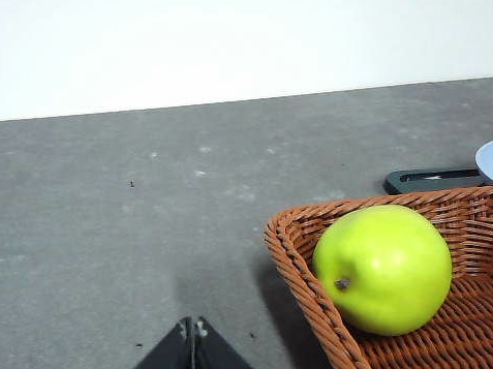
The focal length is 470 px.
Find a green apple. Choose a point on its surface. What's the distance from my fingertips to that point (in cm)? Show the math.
Where the fingertips would meet: at (192, 333), depth ~ 13.3 cm
Green apple: at (381, 270), depth ~ 24.1 cm
Ahead = object depth - fingertip depth = 24.1 - 13.3 = 10.8 cm
Right of the fingertips ~ 9.7 cm
Down from the fingertips ~ -1.1 cm
Straight-line distance = sqrt(ahead**2 + right**2 + down**2) = sqrt(10.8**2 + 9.7**2 + (-1.1)**2) = 14.6 cm
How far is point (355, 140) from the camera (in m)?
0.59
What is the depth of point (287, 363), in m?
0.28
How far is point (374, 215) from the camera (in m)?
0.26
